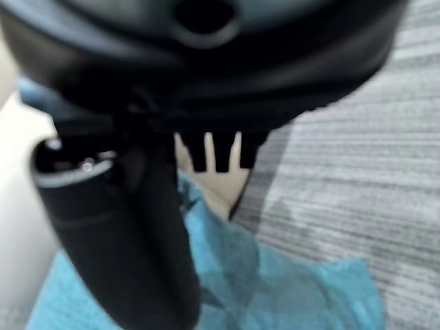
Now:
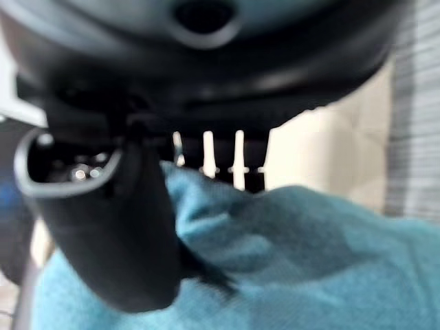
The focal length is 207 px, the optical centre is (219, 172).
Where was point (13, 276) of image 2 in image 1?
out of view
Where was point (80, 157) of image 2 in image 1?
on the gripper
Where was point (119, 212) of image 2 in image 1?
on the gripper
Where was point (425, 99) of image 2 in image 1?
hidden
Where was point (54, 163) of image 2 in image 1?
on the gripper
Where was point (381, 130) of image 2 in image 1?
hidden
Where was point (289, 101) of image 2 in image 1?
on the gripper
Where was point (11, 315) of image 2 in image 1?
out of view
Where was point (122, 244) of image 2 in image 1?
on the gripper
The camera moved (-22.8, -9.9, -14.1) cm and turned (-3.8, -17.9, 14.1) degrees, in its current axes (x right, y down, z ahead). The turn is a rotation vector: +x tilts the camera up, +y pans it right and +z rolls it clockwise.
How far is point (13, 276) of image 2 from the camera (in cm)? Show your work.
In image 1: out of view, so can't triangulate
Depth by eye ≈ 81.0 cm
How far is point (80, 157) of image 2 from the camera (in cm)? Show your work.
In image 1: it moves with the camera, so can't triangulate
Depth by eye ≈ 6.9 cm
